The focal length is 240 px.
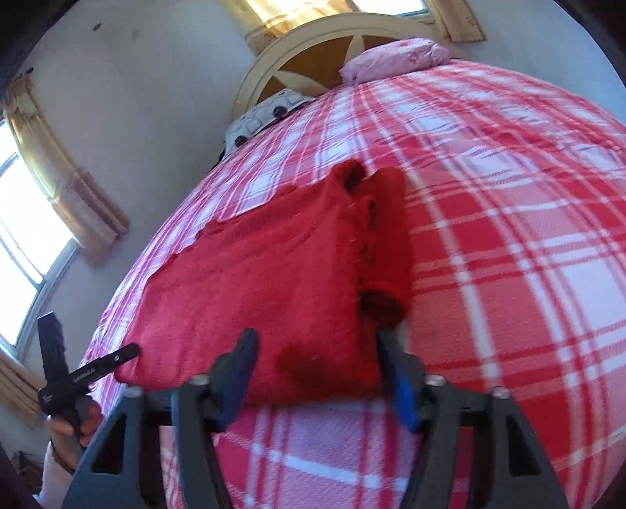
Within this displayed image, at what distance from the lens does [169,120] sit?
1590mm

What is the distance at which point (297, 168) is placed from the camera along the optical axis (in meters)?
0.403

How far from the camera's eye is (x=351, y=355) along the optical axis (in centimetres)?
9.7

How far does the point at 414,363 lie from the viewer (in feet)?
0.271

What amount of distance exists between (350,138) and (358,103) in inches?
13.02

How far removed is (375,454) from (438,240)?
133 millimetres

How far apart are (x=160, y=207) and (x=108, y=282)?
72.5 centimetres

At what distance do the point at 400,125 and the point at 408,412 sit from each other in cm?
40.7

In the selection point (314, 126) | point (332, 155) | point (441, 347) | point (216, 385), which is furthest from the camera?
point (314, 126)

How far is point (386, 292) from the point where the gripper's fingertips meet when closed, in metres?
0.045

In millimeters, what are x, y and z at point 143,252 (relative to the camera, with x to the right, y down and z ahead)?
(-615, -61, 703)

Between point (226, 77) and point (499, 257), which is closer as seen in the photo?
point (499, 257)

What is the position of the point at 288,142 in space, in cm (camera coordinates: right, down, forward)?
(-7.8, -36.4, 61.8)

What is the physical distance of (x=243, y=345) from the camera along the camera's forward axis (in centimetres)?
10.0

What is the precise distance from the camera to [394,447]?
0.079m

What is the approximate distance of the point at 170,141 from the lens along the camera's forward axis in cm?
164.6

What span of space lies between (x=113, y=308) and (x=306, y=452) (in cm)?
72.0

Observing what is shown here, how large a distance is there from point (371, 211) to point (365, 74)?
1.126 meters

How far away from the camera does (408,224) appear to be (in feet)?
0.561

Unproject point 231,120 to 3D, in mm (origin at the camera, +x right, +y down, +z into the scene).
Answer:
(-665, -1183, 1558)

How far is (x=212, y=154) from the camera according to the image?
5.924 feet

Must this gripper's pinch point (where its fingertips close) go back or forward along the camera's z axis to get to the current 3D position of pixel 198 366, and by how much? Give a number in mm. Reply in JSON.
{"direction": "forward", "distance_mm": 34}

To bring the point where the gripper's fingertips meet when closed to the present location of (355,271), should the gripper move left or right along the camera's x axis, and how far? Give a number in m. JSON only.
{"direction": "right", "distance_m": 0.020}

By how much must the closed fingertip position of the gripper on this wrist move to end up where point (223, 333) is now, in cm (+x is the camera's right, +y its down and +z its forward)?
(-7.0, 1.1, 4.0)

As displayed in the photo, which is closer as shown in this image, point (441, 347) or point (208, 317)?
point (441, 347)

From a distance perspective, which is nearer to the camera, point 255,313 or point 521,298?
point 521,298

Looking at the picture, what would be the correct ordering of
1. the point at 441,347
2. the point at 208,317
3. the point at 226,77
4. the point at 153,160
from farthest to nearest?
the point at 153,160 > the point at 226,77 > the point at 208,317 > the point at 441,347
